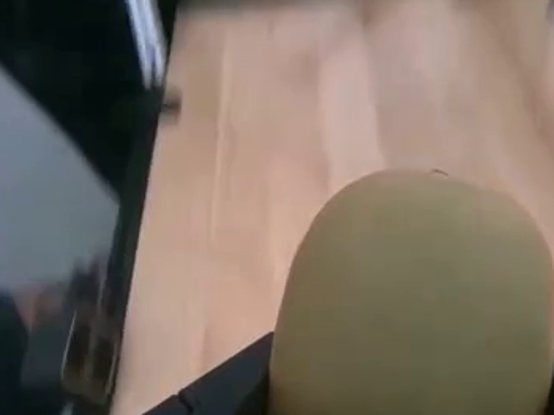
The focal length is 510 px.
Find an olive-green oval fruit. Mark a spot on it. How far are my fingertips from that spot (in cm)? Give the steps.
Where the fingertips would meet: pixel (405, 351), depth ≈ 10.9 cm
Olive-green oval fruit: pixel (411, 370), depth ≈ 7.4 cm
Forward = object depth - fingertip depth = 7.4 - 10.9 = -3.5 cm
Right of the fingertips ≈ -0.3 cm
Down from the fingertips ≈ -0.3 cm
Total distance = sqrt(forward^2 + right^2 + down^2) = sqrt((-3.5)^2 + (-0.3)^2 + (-0.3)^2) = 3.5 cm
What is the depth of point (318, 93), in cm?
45.8
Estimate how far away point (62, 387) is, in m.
0.28
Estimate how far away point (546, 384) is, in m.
0.08
